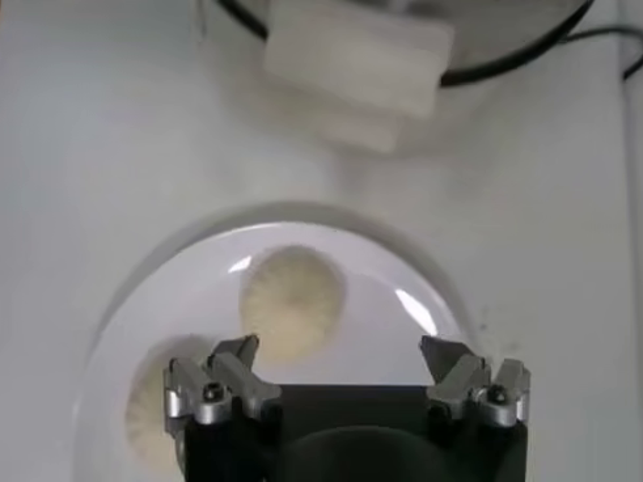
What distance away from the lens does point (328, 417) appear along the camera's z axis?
14.9 cm

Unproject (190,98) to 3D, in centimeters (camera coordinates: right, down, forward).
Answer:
(-11.3, -12.2, 36.9)

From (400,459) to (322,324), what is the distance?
0.219m

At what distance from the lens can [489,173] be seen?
37.8cm

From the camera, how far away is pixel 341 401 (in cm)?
15.6

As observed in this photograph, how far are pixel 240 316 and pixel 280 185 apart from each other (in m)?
0.113

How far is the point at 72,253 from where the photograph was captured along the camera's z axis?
0.342 meters

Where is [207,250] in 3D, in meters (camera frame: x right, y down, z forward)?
(-0.088, 0.008, 0.333)

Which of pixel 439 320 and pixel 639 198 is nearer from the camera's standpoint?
pixel 439 320

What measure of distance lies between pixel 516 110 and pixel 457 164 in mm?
78

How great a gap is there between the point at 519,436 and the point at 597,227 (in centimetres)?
30.4

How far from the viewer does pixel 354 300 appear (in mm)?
347

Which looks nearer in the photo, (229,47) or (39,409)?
(39,409)

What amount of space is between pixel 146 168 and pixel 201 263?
0.320 feet

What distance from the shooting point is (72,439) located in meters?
0.322

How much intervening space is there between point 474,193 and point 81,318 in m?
0.341

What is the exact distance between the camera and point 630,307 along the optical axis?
0.369 m

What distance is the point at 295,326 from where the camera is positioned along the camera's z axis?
343 millimetres

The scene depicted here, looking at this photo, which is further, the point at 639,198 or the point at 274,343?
the point at 639,198

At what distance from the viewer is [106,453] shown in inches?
12.32

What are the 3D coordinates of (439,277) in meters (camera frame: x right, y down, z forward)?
(0.099, 0.030, 0.360)
